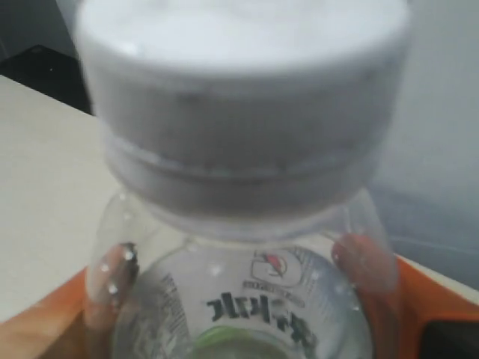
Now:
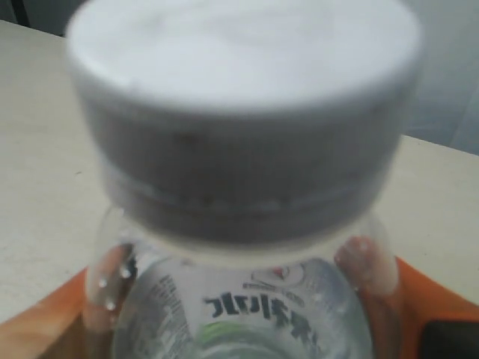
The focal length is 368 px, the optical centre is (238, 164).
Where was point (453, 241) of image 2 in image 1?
out of view
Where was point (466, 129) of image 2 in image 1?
out of view
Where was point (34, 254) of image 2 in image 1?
out of view
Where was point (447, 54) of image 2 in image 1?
out of view
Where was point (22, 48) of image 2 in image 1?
out of view
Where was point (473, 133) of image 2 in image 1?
out of view
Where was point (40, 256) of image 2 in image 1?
out of view
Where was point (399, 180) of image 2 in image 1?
out of view
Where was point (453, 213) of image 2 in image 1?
out of view
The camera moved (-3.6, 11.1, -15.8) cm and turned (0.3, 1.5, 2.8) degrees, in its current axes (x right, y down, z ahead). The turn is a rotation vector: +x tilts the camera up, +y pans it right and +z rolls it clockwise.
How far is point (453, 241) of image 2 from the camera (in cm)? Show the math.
Match in image 1: out of view, so can't triangulate
Estimated depth ≈ 31.7 cm
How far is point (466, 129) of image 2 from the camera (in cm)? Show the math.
Match in image 1: out of view, so can't triangulate
Estimated depth ≈ 44.7 cm
